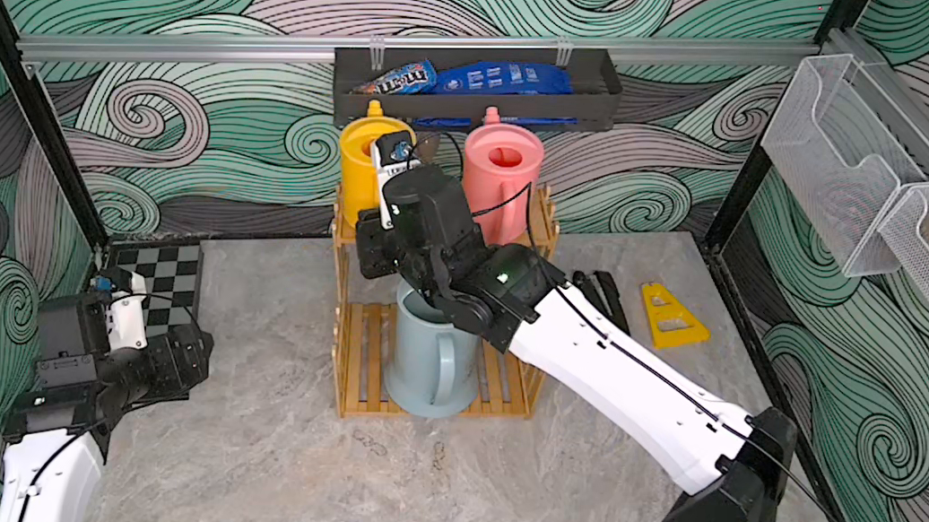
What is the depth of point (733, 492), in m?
0.445
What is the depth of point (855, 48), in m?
0.892
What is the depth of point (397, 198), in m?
0.550
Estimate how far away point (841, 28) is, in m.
0.920
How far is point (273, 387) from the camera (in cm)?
102.5
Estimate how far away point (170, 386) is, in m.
0.716
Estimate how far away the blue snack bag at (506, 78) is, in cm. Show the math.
Edges: (438, 78), (573, 78)
Actual size ≈ 19.9 cm
Size in the image = 573 − 438 = 135 px
Focal length ≈ 650 px
Depth = focal length × actual size ÷ size in the image = 650 × 19.9 ÷ 135 = 95.8 cm
